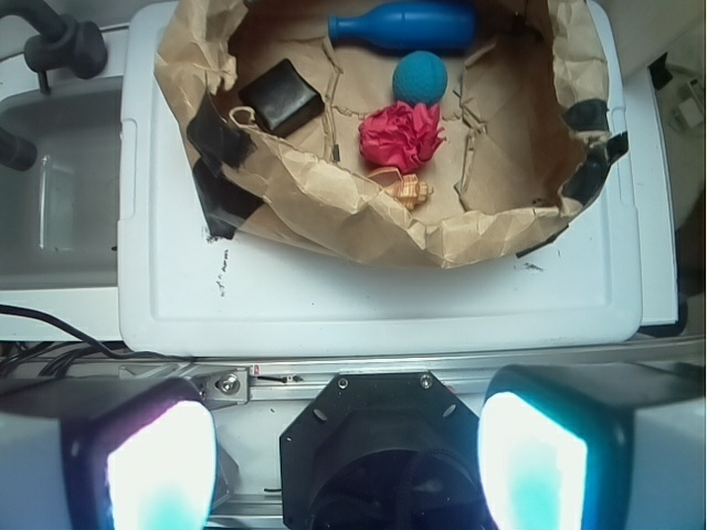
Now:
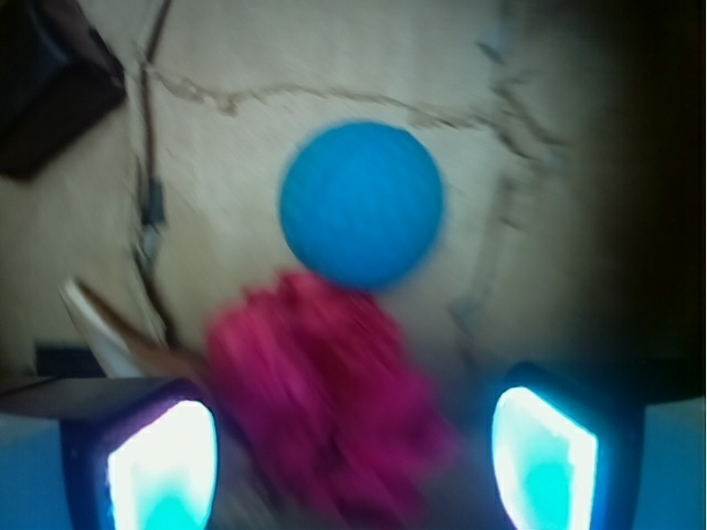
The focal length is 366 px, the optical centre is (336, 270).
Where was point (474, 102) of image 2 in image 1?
[453, 110]
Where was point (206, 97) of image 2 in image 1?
[353, 114]
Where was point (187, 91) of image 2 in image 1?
[346, 112]
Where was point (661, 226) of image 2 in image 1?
[533, 148]
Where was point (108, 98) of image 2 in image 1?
[320, 113]
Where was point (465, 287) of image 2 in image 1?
[459, 176]
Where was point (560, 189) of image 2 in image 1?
[490, 138]
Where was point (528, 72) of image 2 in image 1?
[472, 98]
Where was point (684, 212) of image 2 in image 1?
[542, 142]
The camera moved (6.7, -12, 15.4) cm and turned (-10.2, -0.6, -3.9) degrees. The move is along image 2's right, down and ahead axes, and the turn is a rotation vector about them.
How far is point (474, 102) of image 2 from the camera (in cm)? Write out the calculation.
In image 1: (453, 110)
Lens distortion: small
Corrected for the turn = (453, 110) rotated by (10.2, 0.6, 3.9) degrees = (483, 34)
Parallax in y = 34 − 102 = -68 px
Pixels from centre = 34 − 270 = -236 px
Depth = (focal length × move down − pixels from centre × move ahead) / parallax = (366 × (-12) − (-236) × 15.4) / (-68) = (-4392 − (-3634.4)) / (-68) = -757.6 / (-68) = 11.1 cm
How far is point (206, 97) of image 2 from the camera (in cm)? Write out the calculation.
In image 1: (353, 114)
Lens distortion: small
Corrected for the turn = (353, 114) rotated by (10.2, 0.6, 3.9) degrees = (373, 32)
Parallax in x = 373 − 206 = 167 px
Pixels from centre = 373 − 336 = 37 px
Depth = (focal length × move right − pixels from centre × move ahead) / parallax = (366 × 6.7 − 37 × 15.4) / 167 = (2452.2 − 569.8) / 167 = 1882.4 / 167 = 11.3 cm
